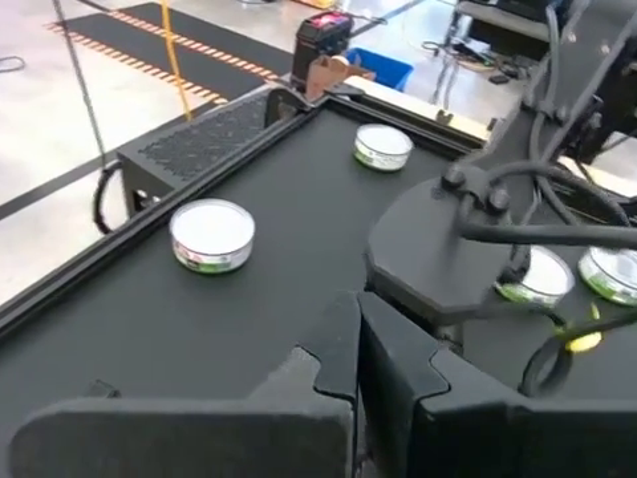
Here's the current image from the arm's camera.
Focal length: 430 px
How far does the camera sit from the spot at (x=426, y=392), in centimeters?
6.0 centimeters
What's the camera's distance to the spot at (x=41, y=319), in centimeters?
38.0 centimeters
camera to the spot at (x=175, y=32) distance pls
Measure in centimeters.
314.7 centimeters
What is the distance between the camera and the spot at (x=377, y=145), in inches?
25.7 inches
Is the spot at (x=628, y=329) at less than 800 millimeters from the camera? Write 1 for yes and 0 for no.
1
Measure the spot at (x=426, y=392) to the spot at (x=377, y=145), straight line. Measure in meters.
0.619 meters
